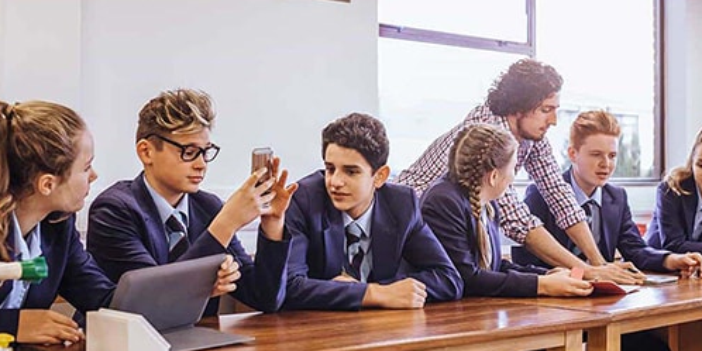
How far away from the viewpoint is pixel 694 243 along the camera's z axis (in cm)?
337

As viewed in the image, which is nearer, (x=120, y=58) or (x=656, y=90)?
(x=120, y=58)

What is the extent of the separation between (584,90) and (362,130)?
295cm

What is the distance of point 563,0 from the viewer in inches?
193

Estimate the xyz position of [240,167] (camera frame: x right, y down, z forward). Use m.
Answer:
(-0.41, -0.03, 3.44)

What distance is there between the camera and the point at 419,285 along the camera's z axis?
7.12ft

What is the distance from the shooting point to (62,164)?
5.57ft

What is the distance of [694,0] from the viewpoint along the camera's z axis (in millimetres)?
5303

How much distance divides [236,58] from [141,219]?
1493 mm

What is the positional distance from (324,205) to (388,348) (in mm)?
679

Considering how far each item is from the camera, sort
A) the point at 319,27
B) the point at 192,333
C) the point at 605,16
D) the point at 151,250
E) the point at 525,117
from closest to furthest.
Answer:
the point at 192,333, the point at 151,250, the point at 525,117, the point at 319,27, the point at 605,16

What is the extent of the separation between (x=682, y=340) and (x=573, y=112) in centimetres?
187

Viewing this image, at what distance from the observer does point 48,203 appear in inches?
67.5

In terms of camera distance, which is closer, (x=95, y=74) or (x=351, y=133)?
(x=351, y=133)

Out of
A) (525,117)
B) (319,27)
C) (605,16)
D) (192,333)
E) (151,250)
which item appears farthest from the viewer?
(605,16)

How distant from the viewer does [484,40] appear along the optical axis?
177 inches

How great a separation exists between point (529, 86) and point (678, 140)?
2.61m

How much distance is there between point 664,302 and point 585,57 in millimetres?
2904

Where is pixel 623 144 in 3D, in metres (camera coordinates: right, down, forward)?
(1.54, -0.17, 5.23)

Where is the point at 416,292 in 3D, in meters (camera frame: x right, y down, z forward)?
(0.15, 0.27, 2.15)

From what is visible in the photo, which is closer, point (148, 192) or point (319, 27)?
point (148, 192)

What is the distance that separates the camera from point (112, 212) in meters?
2.02

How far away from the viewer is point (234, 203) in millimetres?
1937
